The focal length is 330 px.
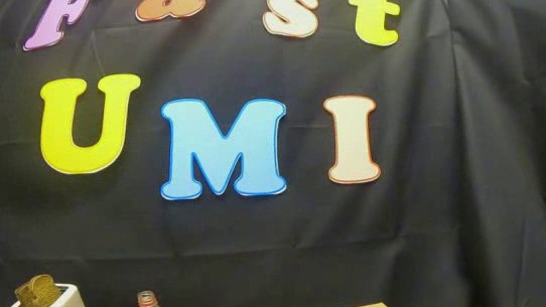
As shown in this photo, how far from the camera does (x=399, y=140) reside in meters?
0.954

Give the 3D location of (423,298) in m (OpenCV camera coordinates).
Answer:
(0.423, 0.482, 0.782)

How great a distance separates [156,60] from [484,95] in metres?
1.018

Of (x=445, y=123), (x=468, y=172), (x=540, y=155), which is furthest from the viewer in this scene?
(x=445, y=123)

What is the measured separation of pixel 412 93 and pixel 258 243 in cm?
72.2

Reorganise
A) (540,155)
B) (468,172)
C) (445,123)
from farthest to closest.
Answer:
(445,123)
(468,172)
(540,155)

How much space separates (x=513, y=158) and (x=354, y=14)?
779 millimetres

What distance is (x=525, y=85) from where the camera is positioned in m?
0.721

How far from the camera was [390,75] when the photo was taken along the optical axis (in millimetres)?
1020

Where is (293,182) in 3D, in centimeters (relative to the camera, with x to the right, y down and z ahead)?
(5.7, 9.1, 89.3)

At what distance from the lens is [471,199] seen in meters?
0.766

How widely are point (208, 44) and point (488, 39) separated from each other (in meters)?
0.926

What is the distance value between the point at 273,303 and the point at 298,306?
73 mm

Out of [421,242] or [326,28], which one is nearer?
[421,242]

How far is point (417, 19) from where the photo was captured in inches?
41.99

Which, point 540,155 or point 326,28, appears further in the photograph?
point 326,28

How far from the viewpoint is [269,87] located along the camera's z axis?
37.32 inches

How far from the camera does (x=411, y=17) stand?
1071 millimetres

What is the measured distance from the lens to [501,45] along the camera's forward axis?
2.718ft

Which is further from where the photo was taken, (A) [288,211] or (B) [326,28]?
(B) [326,28]

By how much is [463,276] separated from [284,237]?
539 millimetres

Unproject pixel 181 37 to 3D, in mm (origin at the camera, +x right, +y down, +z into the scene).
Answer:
(-310, -415, 945)

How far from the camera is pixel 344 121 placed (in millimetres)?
946
